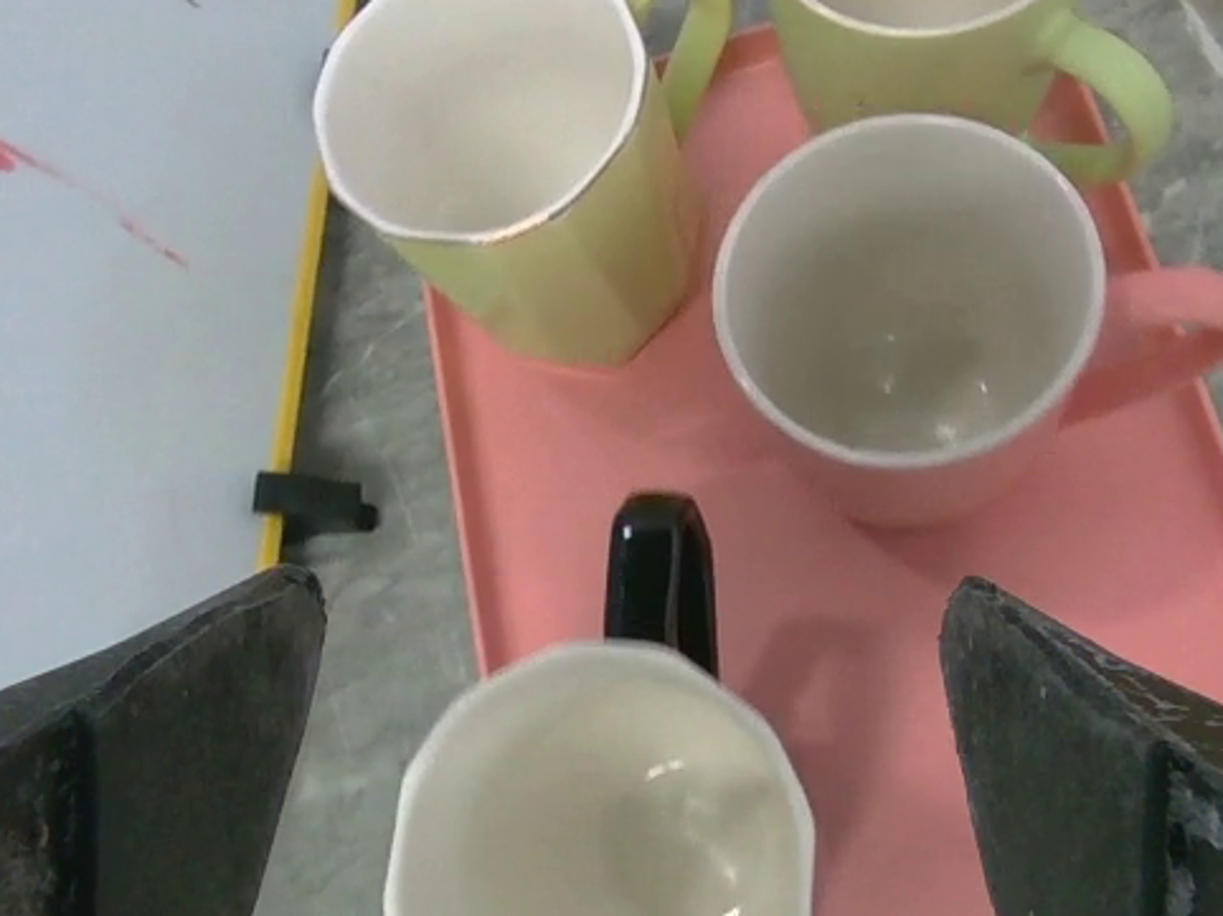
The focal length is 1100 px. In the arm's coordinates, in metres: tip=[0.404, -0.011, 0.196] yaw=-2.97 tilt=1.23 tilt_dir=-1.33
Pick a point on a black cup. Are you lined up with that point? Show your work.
Black cup: at (660, 579)
Going straight down, the gripper lands at: (706, 663)
Error right in the image: about -0.012 m
Error up in the image: about 0.019 m
Image right, in the arm's axes = (cos(yaw), sin(yaw)) = (cos(-2.97), sin(-2.97)) = (-0.985, -0.171)
Image up, in the arm's axes = (-sin(yaw), cos(yaw)) = (0.171, -0.985)
Move = error right * image right + error up * image up = -0.012 * (-0.985, -0.171) + 0.019 * (0.171, -0.985) = (0.015, -0.017) m
Target = tip + move = (0.404, -0.011) + (0.015, -0.017) = (0.419, -0.028) m
Length of the move = sqrt(0.015^2 + (-0.017)^2) = 0.023 m
Lined up (within 0.02 m)? 0.023 >= 0.02, so no
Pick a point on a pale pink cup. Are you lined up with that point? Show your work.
Pale pink cup: at (929, 328)
Going straight down, the gripper lands at: (706, 663)
Error right in the image: about 0.050 m
Error up in the image: about 0.105 m
Image right, in the arm's axes = (cos(yaw), sin(yaw)) = (cos(-2.97), sin(-2.97)) = (-0.985, -0.171)
Image up, in the arm's axes = (-sin(yaw), cos(yaw)) = (0.171, -0.985)
Move = error right * image right + error up * image up = 0.050 * (-0.985, -0.171) + 0.105 * (0.171, -0.985) = (-0.031, -0.112) m
Target = tip + move = (0.404, -0.011) + (-0.031, -0.112) = (0.373, -0.123) m
Length of the move = sqrt((-0.031)^2 + (-0.112)^2) = 0.116 m
Lined up (within 0.02 m)? 0.116 >= 0.02, so no
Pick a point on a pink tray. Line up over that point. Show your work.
Pink tray: at (1153, 574)
Going straight down, the gripper lands at: (706, 663)
Error right in the image: about 0.106 m
Error up in the image: about 0.038 m
Image right, in the arm's axes = (cos(yaw), sin(yaw)) = (cos(-2.97), sin(-2.97)) = (-0.985, -0.171)
Image up, in the arm's axes = (-sin(yaw), cos(yaw)) = (0.171, -0.985)
Move = error right * image right + error up * image up = 0.106 * (-0.985, -0.171) + 0.038 * (0.171, -0.985) = (-0.098, -0.056) m
Target = tip + move = (0.404, -0.011) + (-0.098, -0.056) = (0.306, -0.067) m
Length of the move = sqrt((-0.098)^2 + (-0.056)^2) = 0.113 m
Lined up already (within 0.02 m)? 0.113 >= 0.02, so no
